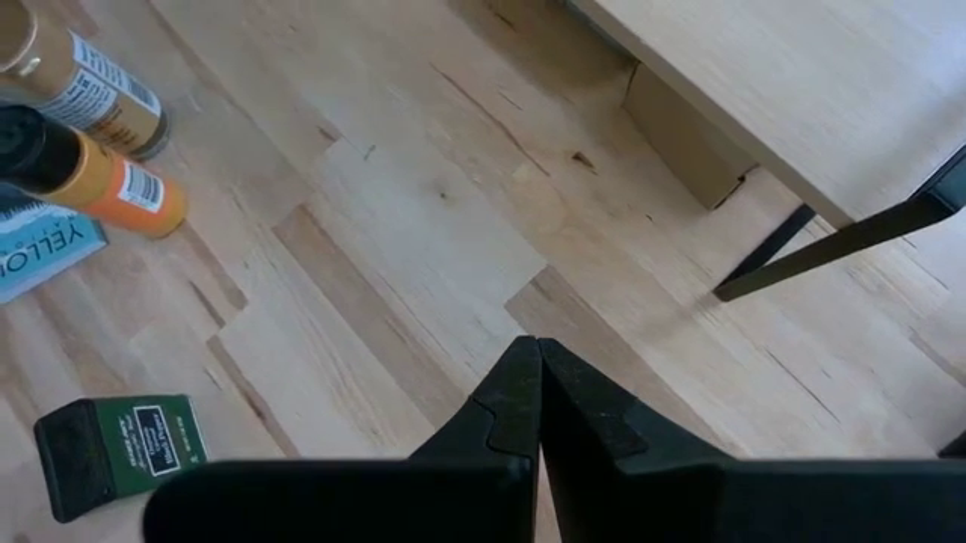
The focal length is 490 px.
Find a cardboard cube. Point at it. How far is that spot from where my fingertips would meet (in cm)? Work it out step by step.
Where the fingertips would meet: at (540, 357), depth ≈ 10.9 cm
Cardboard cube: at (687, 144), depth ≈ 31.4 cm
Forward = object depth - fingertip depth = 31.4 - 10.9 = 20.5 cm
Right of the fingertips ≈ 11.5 cm
Down from the fingertips ≈ -10.3 cm
Distance = √(forward² + right² + down²) = √(20.5² + 11.5² + (-10.3)²) = 25.7 cm
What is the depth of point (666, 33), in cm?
20.8
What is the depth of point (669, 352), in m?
0.321
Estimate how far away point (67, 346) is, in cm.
35.5
